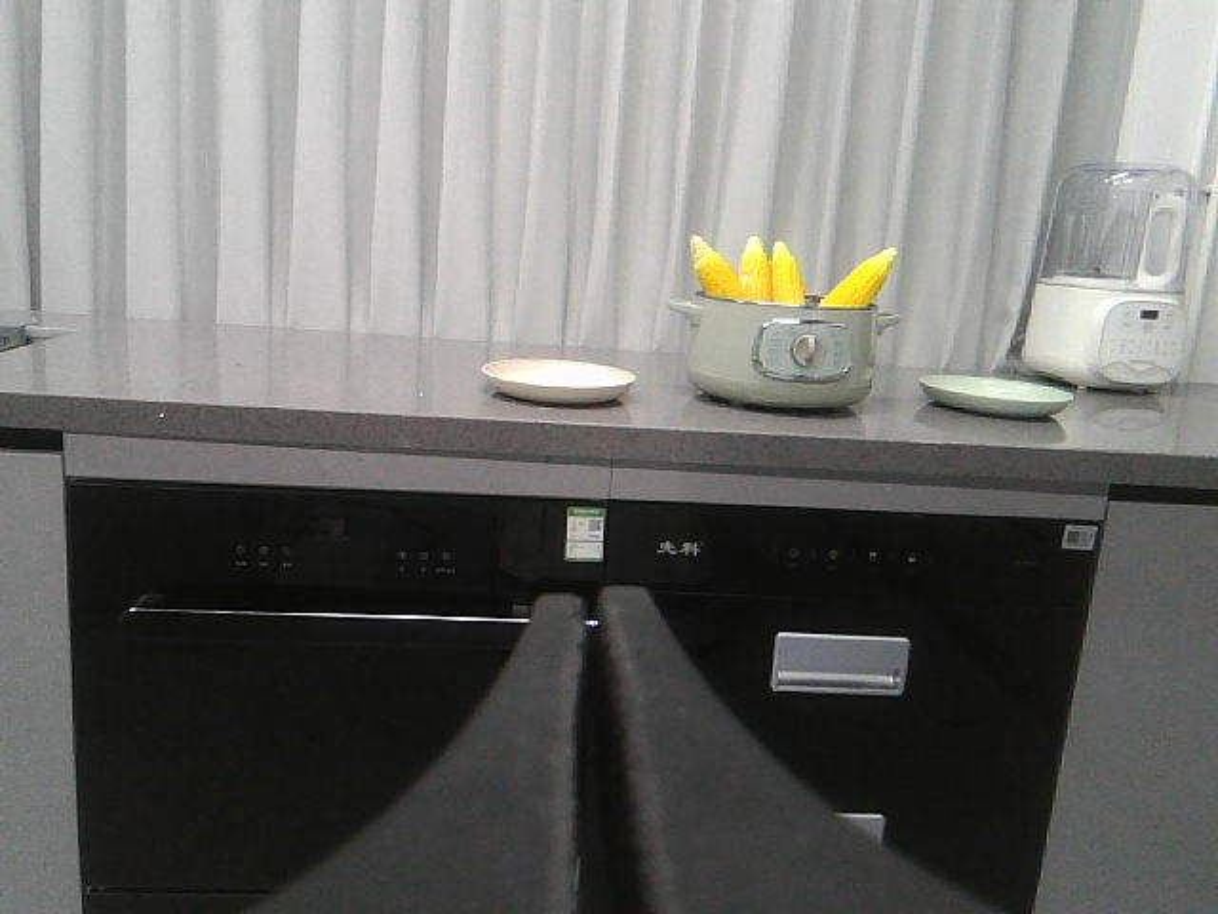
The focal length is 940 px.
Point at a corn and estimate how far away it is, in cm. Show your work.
Pixel: (712, 267)
Opposite edges: (700, 237), (726, 296)
Apparent size = √((726 − 700)² + (296 − 237)²) = 64 px
Actual size ≈ 8.3 cm
Depth = focal length × actual size ÷ apparent size = 940 × 8.3 ÷ 64 = 121.9 cm
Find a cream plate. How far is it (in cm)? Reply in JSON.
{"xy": [530, 379], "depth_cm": 120.4}
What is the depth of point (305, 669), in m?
1.046
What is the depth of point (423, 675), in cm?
106.0
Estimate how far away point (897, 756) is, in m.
1.149
